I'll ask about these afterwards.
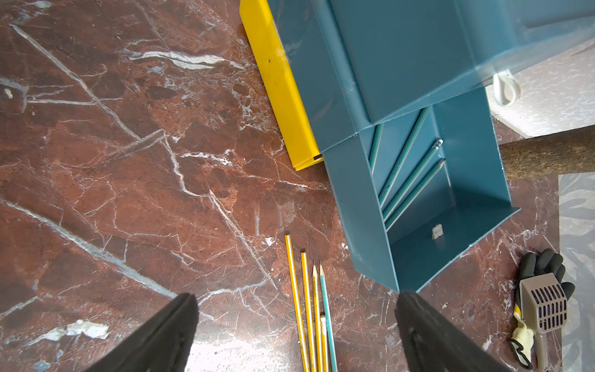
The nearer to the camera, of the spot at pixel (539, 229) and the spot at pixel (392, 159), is the spot at pixel (392, 159).
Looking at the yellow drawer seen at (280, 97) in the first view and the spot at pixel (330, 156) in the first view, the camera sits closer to the spot at pixel (330, 156) in the first view.
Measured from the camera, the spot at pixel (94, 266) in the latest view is 200 mm away.
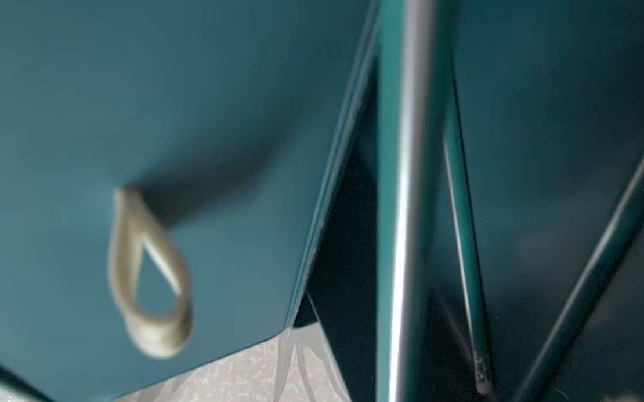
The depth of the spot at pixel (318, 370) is 620 mm.
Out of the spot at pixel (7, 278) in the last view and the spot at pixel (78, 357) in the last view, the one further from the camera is the spot at pixel (78, 357) in the last view.
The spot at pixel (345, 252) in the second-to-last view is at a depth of 300 mm.
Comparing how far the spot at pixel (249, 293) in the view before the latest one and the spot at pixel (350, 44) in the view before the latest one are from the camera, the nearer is the spot at pixel (350, 44) in the view before the latest one.
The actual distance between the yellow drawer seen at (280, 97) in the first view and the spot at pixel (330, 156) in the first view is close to 92 mm.
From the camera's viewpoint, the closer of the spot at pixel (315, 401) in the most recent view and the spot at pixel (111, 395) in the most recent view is the spot at pixel (111, 395) in the most recent view.
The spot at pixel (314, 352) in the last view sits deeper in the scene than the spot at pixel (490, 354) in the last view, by 472 mm.
